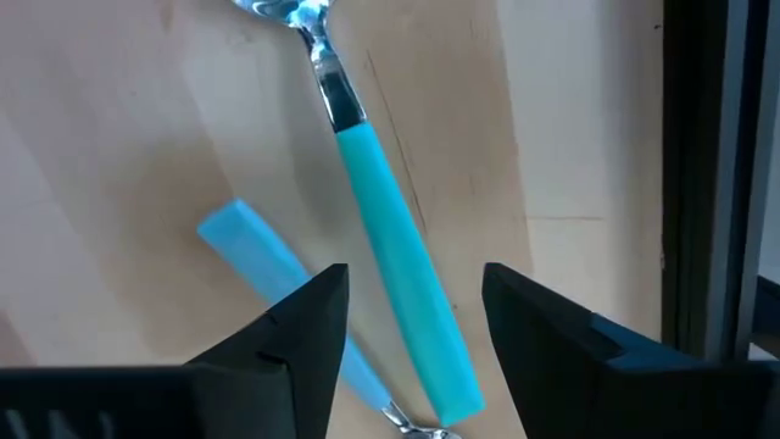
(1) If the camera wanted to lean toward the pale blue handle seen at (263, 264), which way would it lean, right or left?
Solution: left
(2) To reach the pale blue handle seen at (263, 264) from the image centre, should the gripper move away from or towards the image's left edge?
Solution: towards
